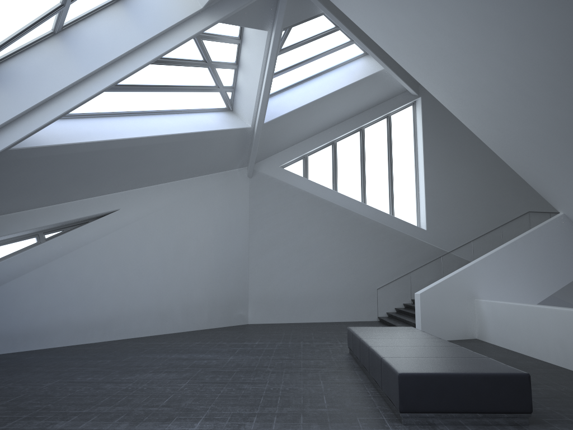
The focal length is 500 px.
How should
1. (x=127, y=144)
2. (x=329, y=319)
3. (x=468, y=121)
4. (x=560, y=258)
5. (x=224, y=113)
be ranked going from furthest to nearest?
(x=329, y=319) > (x=224, y=113) > (x=560, y=258) > (x=468, y=121) > (x=127, y=144)

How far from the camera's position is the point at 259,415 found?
600 cm

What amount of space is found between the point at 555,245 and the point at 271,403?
12.4 meters

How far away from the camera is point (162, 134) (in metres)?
14.1

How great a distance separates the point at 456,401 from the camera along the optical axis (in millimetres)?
5573

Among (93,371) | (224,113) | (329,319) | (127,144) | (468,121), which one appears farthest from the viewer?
(329,319)

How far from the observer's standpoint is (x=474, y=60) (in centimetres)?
1038

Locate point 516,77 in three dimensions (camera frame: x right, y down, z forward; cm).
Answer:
(449, -269, 970)

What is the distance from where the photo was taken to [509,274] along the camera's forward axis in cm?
1452

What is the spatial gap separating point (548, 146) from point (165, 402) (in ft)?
33.3

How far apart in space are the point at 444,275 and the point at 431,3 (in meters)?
13.7

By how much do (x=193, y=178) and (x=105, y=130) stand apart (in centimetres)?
434

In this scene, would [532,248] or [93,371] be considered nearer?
[93,371]

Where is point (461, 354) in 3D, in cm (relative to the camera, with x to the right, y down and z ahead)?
(250, 198, 706)

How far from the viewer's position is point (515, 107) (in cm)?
1103

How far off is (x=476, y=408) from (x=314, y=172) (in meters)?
15.7

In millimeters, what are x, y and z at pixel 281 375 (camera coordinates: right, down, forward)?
(-91, 2744, 8464)

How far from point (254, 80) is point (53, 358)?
10.0 meters

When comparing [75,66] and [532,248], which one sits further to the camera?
[532,248]

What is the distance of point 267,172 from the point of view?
19.5 m

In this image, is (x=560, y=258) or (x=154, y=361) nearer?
(x=154, y=361)

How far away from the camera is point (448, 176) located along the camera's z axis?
70.7 feet

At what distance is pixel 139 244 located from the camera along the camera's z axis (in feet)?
47.8
